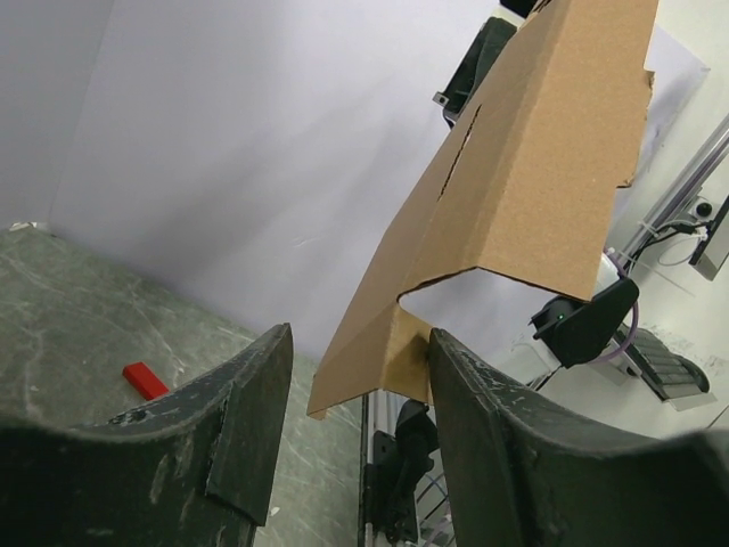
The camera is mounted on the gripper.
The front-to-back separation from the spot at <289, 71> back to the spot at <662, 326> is 26.7 centimetres.
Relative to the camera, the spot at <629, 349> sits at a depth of 75.5 centimetres.
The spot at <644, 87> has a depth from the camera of 14.5 centimetres.
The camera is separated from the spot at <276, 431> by 12.8 centimetres.
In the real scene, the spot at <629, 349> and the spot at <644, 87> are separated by 73.4 centimetres, point to point.
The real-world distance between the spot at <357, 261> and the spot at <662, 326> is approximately 74.9 centimetres.
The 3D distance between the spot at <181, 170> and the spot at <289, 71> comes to 27.1 centimetres.
